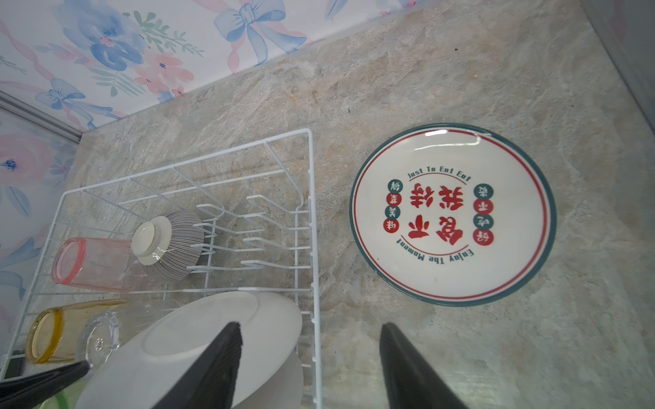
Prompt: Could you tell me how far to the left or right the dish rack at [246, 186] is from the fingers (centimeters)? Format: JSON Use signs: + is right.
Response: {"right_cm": -10.7}

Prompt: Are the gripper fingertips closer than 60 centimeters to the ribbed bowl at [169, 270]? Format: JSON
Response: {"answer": true}

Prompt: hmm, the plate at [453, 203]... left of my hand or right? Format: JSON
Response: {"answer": "right"}

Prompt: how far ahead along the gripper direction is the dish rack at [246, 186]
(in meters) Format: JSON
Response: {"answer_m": 0.313}

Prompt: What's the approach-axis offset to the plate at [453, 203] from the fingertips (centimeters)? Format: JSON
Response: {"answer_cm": 17.5}

